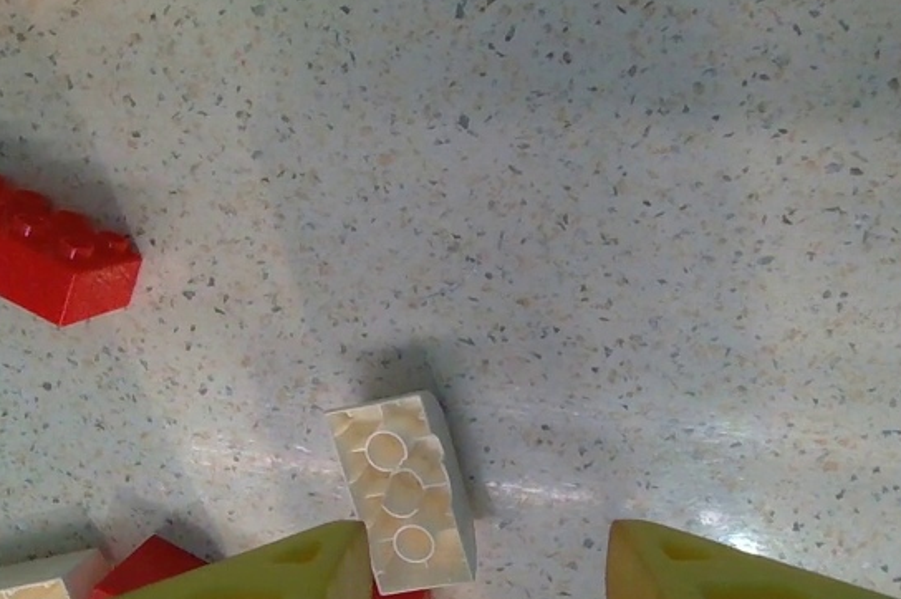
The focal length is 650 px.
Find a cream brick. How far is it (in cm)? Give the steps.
Position in the image: (406, 488)
Edge pixels: (354, 509), (462, 478)
Size in the image = sqrt((462 - 354)^2 + (509 - 478)^2) = 112 px
True size: about 3.5 cm
Distance = focal length * true size / size in the image = 650 * 3.5 / 112 = 20.3 cm
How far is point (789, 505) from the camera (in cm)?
20.7
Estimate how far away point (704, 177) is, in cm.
18.9
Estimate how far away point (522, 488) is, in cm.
21.9
